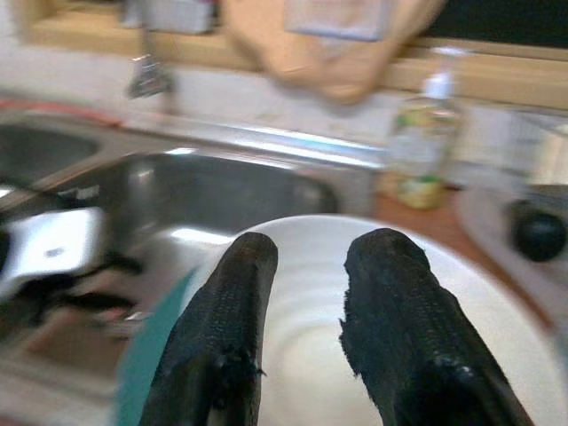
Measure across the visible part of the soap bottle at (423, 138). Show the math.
Real span ≈ 18.4 cm
Edges: (405, 204), (449, 47)
Apparent span = √((449 − 405)² + (204 − 47)²) = 163 px
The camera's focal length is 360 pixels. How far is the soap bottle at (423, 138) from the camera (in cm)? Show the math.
Depth = focal length × real span / apparent span = 360 × 18.4 / 163 = 40.6 cm
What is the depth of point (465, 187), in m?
0.495
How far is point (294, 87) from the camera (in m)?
0.557
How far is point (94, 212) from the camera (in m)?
0.244
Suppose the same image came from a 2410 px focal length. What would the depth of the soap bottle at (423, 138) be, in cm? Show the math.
Depth = focal length × real span / apparent span = 2410 × 18.4 / 163 = 272.0 cm
